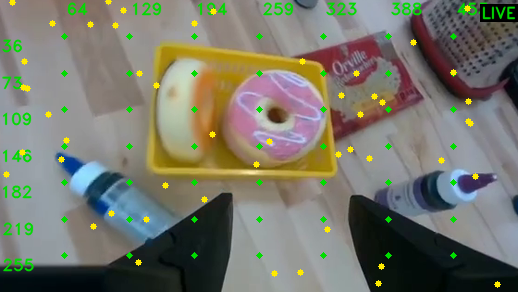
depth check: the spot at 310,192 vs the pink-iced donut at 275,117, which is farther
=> the spot at 310,192
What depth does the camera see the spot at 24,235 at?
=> 23.0 cm
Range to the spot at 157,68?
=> 24.2 cm
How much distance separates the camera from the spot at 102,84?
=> 28.7 cm
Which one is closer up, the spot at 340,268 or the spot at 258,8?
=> the spot at 340,268
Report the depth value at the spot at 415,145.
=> 36.5 cm
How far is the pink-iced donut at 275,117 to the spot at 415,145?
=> 20.8 cm
